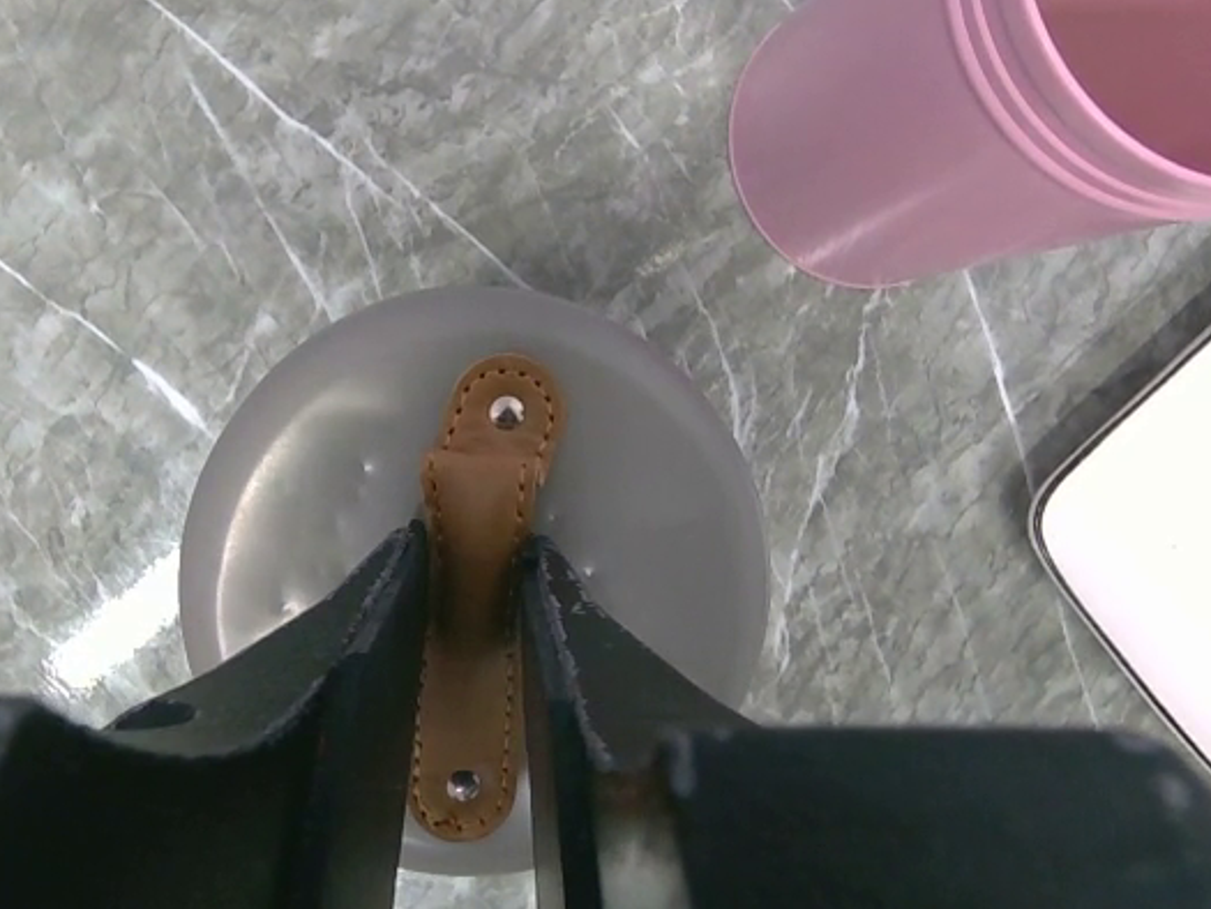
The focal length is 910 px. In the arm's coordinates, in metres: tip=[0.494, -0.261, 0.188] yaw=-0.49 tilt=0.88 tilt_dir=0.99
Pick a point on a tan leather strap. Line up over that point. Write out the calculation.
Tan leather strap: at (497, 425)
Going straight down, the gripper lands at: (473, 551)
Offset right in the image ≈ 0.004 m
Offset up in the image ≈ 0.020 m
Image right, in the arm's axes = (cos(yaw), sin(yaw)) = (cos(-0.49), sin(-0.49)) = (0.882, -0.471)
Image up, in the arm's axes = (-sin(yaw), cos(yaw)) = (0.471, 0.882)
Move = offset right × image right + offset up × image up = 0.004 × (0.882, -0.471) + 0.020 × (0.471, 0.882) = (0.013, 0.016) m
Goal = tip + move = (0.494, -0.261) + (0.013, 0.016) = (0.507, -0.245) m
Distance to move = √(0.013² + 0.016²) = 0.021 m
Lined up already (within 0.02 m)? 0.021 ≥ 0.02, so no
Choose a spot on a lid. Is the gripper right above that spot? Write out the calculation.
Lid: at (663, 554)
Going straight down, the gripper lands at: (473, 551)
Offset right in the image ≈ 0.034 m
Offset up in the image ≈ -0.001 m
Image right, in the arm's axes = (cos(yaw), sin(yaw)) = (cos(-0.49), sin(-0.49)) = (0.882, -0.471)
Image up, in the arm's axes = (-sin(yaw), cos(yaw)) = (0.471, 0.882)
Move = offset right × image right + offset up × image up = 0.034 × (0.882, -0.471) + (-0.001) × (0.471, 0.882) = (0.030, -0.017) m
Goal = tip + move = (0.494, -0.261) + (0.030, -0.017) = (0.524, -0.278) m
Distance to move = √(0.030² + (-0.017)²) = 0.034 m
Lined up (within 0.02 m)? 0.034 ≥ 0.02, so no
